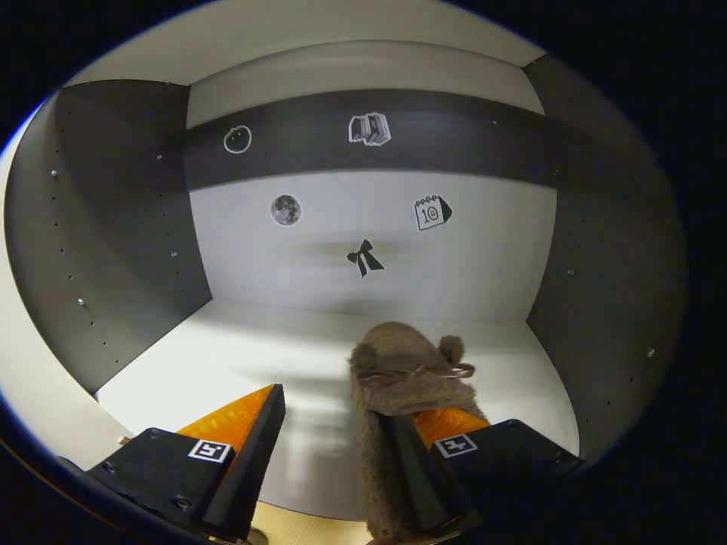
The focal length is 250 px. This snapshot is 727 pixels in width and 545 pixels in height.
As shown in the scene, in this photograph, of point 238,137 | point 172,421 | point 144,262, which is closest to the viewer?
point 172,421

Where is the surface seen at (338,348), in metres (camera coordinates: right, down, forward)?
(-0.026, 0.097, 0.258)

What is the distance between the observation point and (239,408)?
93mm

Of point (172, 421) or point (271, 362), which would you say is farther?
point (271, 362)

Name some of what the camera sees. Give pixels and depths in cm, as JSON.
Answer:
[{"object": "cabinet shelf", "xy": [265, 356], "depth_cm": 23.5}]

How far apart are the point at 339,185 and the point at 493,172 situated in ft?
0.60

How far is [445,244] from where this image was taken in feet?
0.89

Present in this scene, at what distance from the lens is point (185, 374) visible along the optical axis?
18.5 cm

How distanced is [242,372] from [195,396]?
61 mm

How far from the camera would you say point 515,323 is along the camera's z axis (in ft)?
0.96

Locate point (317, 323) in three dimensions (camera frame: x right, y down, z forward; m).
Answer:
(-0.059, 0.076, 0.304)

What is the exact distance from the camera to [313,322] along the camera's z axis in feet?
1.00

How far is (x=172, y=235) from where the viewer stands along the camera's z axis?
253 millimetres

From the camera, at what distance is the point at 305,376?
8.31 inches

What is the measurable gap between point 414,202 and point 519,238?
0.14 m

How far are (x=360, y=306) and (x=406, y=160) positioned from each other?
0.21 m

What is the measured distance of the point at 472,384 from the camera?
0.651 feet
